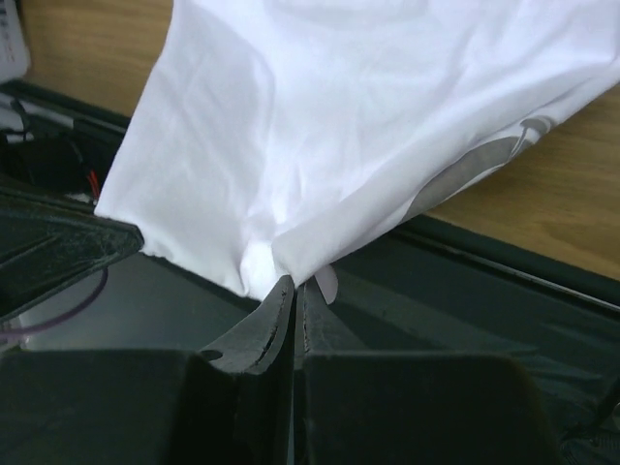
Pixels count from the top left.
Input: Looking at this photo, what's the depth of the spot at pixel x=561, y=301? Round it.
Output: Roughly 0.21 meters
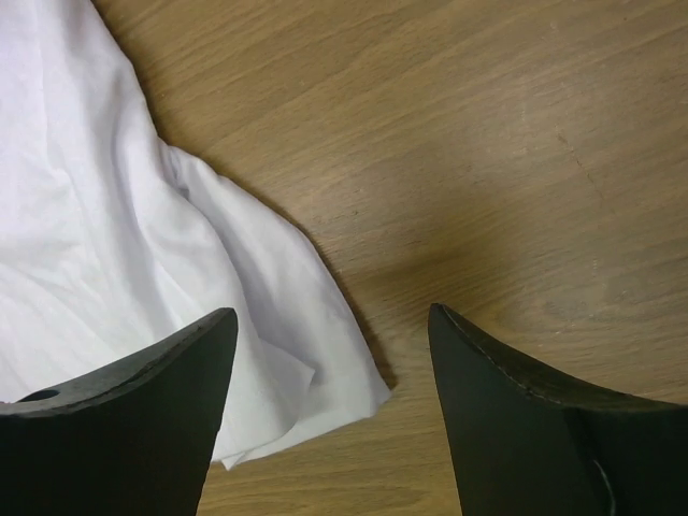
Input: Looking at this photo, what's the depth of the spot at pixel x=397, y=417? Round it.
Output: Roughly 0.20 meters
